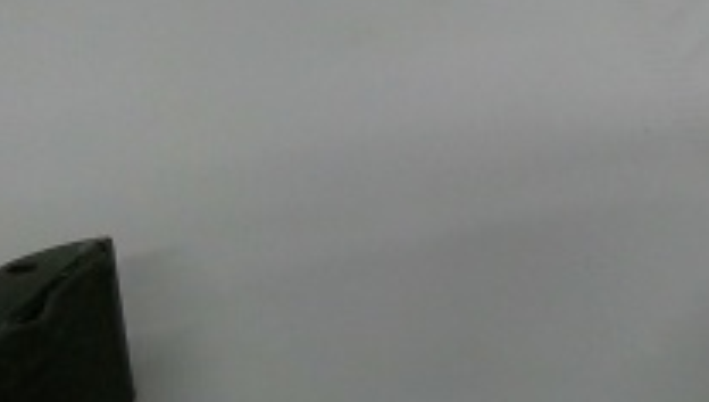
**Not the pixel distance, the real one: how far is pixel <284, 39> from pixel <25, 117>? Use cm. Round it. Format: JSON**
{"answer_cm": 5}

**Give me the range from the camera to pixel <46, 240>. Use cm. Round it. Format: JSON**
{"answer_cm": 12}

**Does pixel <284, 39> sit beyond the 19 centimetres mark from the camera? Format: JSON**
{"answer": false}

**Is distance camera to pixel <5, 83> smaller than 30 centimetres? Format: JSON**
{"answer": true}

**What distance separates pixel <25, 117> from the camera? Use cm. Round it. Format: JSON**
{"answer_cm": 13}

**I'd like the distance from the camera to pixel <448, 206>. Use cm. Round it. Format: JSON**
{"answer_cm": 12}

